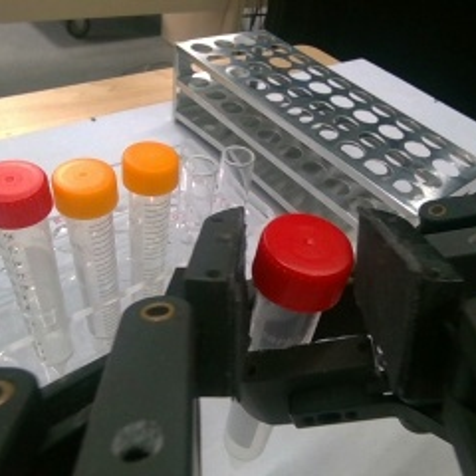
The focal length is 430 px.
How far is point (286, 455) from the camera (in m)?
0.207
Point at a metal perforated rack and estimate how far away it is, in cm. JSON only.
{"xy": [356, 153], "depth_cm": 27.3}
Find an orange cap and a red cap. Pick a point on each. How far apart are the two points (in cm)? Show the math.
Orange cap: pixel (84, 179), depth ~ 14.0 cm
Red cap: pixel (302, 262), depth ~ 9.7 cm
Gap in the image plane ~ 7.1 cm
Depth gap = 14.0 - 9.7 = 4.3 cm
Total distance = sqrt(gap in the image plane**2 + depth gap**2) = sqrt(7.1**2 + 4.3**2) = 8.3 cm
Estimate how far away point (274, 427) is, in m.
0.215
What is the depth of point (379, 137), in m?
0.294
